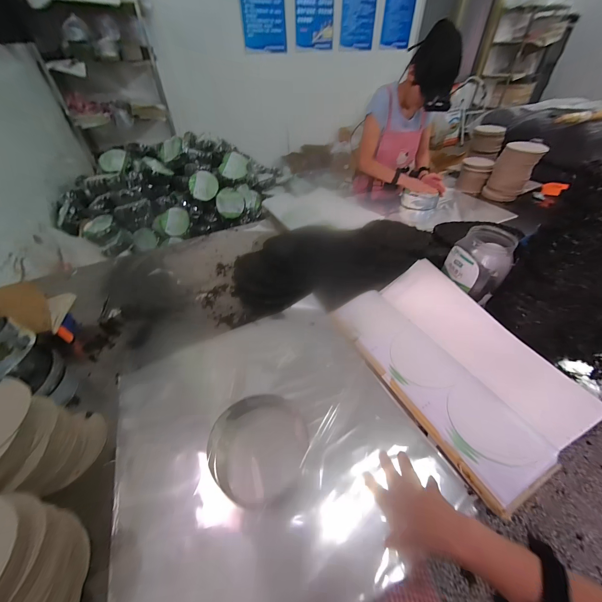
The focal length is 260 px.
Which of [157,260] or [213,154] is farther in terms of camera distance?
[213,154]

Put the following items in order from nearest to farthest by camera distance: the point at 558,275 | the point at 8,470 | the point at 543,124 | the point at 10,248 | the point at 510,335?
the point at 8,470 < the point at 558,275 < the point at 510,335 < the point at 10,248 < the point at 543,124

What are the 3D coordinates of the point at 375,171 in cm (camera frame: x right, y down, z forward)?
(37.3, -65.5, 129.6)

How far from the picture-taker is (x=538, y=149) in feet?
3.68

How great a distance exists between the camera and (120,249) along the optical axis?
4.293ft

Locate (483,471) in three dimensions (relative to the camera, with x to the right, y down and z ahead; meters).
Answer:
(0.307, 0.288, 0.433)

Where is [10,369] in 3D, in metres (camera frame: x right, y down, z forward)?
(-0.567, 0.133, 0.501)

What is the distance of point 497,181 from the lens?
4.337ft

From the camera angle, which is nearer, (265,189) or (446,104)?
(446,104)

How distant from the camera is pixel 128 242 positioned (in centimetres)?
133.1

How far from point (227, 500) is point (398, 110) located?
1.54 m

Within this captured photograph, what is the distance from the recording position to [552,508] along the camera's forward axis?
0.91 metres

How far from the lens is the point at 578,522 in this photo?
88.4 cm

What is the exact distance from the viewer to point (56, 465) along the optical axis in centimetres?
44.2

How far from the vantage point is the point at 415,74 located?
1.08 meters

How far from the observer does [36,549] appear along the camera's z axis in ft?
1.00

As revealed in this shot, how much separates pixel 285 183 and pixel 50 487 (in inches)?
71.73

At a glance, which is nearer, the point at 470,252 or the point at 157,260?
the point at 470,252

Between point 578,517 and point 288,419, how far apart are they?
116.3cm

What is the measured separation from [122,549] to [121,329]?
0.53m

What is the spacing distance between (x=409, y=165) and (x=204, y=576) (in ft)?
5.29

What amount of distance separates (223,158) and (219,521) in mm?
1705

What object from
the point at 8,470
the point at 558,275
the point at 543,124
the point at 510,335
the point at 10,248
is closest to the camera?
the point at 8,470
